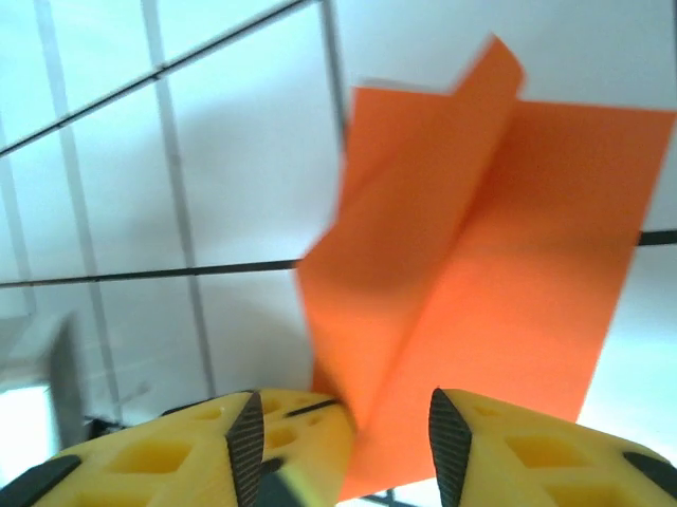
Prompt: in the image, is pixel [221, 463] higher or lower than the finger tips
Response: Pixel [221, 463] is lower in the image.

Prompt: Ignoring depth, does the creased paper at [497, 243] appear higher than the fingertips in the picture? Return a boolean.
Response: True.

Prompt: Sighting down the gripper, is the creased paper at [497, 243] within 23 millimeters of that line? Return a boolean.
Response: False

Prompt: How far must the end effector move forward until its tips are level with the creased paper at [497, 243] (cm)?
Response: Roughly 5.2 centimeters ahead of the tips.

